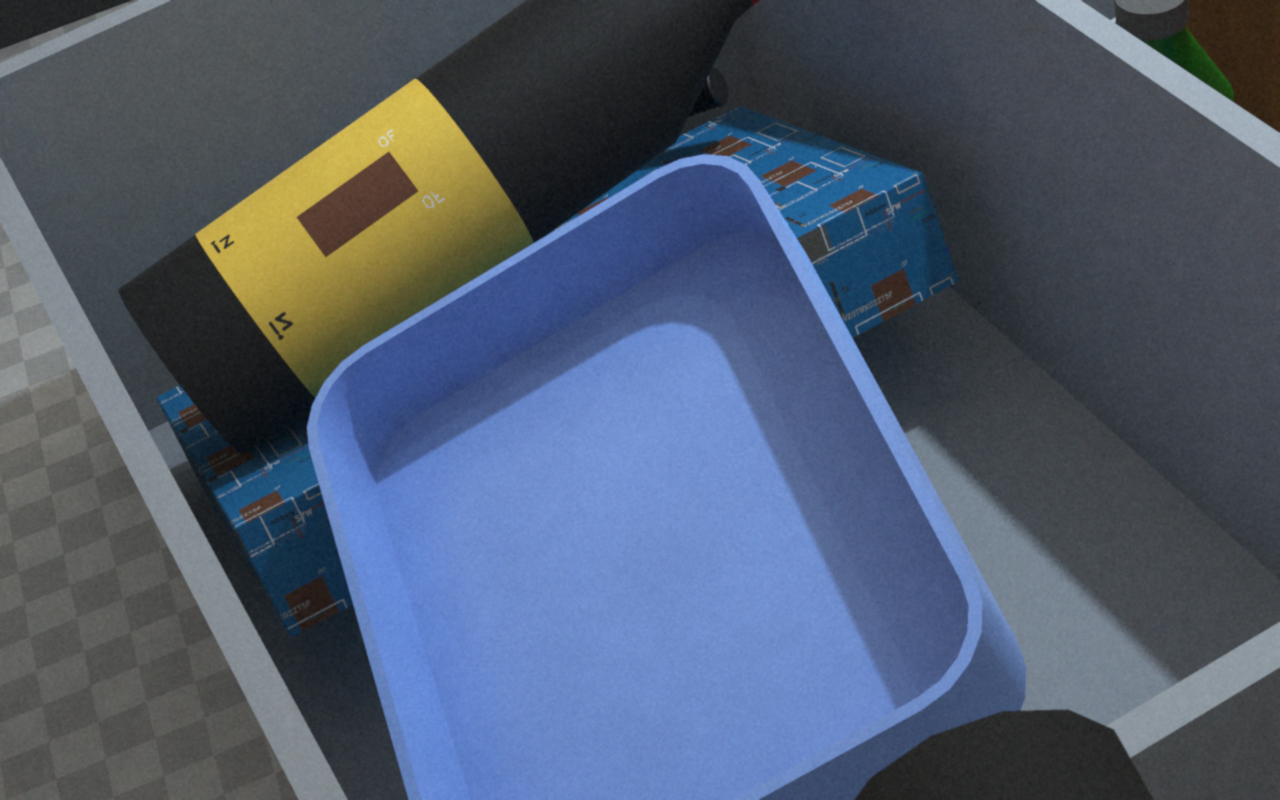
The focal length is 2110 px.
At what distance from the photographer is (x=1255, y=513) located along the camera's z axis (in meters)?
0.861

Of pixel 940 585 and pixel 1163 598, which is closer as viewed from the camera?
pixel 940 585

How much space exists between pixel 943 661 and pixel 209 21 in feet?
1.586

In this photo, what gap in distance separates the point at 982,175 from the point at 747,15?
0.220 metres

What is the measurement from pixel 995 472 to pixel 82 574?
44.0 cm

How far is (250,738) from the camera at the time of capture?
92.8cm

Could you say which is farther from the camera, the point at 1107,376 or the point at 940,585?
the point at 1107,376

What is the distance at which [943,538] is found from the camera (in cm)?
67.4

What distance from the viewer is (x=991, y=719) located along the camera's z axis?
1.323ft

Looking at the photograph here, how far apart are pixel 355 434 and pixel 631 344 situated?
11.7cm

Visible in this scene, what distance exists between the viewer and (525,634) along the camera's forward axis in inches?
30.83

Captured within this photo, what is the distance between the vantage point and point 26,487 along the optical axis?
3.543 feet

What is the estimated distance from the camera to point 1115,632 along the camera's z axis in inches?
34.18

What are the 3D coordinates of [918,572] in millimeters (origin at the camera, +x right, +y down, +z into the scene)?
(96, 59, 725)

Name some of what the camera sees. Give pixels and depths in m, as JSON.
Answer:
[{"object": "tray", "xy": [649, 522], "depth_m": 0.786}]

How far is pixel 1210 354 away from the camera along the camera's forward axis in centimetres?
83.2

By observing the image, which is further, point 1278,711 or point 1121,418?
point 1121,418

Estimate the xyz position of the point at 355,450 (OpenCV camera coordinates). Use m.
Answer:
(-0.114, 0.020, 0.845)
